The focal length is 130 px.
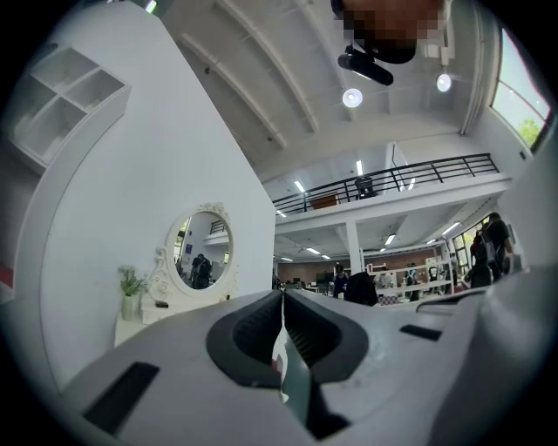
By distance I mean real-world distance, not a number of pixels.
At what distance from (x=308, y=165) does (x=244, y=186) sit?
381.1 centimetres

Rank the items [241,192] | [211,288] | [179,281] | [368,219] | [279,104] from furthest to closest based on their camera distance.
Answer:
[279,104] → [368,219] → [241,192] → [211,288] → [179,281]

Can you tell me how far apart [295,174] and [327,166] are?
134.9cm

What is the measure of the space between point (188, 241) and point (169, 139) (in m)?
0.778

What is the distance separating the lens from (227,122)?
3.860m

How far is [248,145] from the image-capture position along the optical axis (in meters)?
4.770

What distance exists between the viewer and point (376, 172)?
120.34 inches

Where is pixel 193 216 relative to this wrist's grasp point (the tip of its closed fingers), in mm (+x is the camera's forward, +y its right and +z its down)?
(737, -633, -111)

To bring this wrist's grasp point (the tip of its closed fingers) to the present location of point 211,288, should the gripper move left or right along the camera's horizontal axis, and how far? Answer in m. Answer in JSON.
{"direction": "left", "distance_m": 0.508}

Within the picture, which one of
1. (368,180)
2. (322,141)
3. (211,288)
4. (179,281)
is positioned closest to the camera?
(179,281)

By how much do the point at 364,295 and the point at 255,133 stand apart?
5.659 meters

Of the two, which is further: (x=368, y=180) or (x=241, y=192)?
(x=368, y=180)

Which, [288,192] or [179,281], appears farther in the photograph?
[288,192]

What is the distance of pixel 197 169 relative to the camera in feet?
2.944

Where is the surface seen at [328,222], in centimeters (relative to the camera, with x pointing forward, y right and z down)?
(319.7, 119.6, -4.6)

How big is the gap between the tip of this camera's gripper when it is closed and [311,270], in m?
7.000

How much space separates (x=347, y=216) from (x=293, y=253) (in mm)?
3595

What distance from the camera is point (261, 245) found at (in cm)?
144.9

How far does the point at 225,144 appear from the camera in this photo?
119.8cm

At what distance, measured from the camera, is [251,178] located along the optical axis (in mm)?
1506

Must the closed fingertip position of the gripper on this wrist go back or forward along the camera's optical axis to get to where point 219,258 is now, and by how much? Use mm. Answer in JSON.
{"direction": "forward", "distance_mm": 868}

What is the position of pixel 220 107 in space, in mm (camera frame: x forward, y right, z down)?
(3345, -2053, -3975)

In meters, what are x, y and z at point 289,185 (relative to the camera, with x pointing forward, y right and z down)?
(5.722, 0.410, -1.761)

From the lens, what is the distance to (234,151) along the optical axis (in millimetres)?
1300

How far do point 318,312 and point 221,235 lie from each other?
1093mm

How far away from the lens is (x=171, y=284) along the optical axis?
0.611 metres

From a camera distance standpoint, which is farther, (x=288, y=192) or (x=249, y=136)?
(x=288, y=192)
